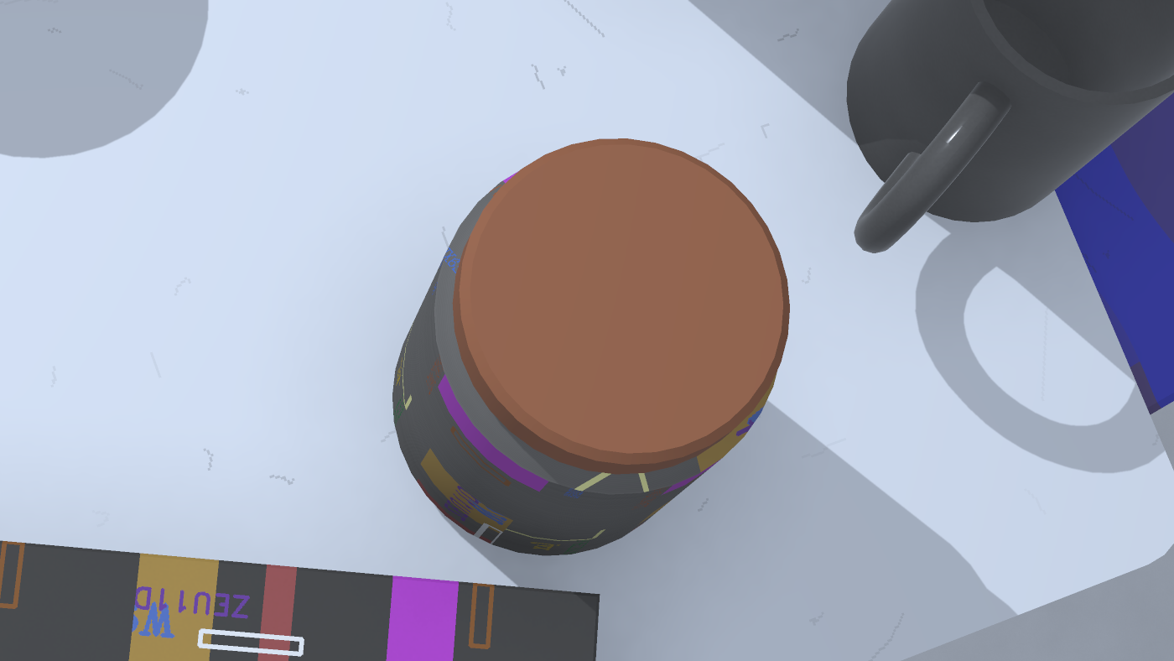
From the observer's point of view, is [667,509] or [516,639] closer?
[516,639]

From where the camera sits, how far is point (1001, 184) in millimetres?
645

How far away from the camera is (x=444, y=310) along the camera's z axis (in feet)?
1.795

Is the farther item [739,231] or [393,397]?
[393,397]

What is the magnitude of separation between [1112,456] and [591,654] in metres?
0.161

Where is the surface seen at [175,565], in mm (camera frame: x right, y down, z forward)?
(-94, 54, 582)

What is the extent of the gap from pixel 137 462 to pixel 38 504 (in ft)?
0.084

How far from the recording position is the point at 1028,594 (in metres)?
0.655

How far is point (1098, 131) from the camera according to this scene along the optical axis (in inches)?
23.80

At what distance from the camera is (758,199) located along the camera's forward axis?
0.668m

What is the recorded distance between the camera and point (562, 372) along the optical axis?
53.0 cm

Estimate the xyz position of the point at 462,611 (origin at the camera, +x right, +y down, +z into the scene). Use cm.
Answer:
(-2.9, 6.5, 59.1)

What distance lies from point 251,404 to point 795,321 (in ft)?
0.467

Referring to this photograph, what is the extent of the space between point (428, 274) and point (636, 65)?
0.081m

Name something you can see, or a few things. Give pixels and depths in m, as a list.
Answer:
- mug (997,101): 0.593 m

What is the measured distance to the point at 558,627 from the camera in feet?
1.950

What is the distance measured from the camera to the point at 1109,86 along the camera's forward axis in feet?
2.175

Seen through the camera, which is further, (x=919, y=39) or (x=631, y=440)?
(x=919, y=39)
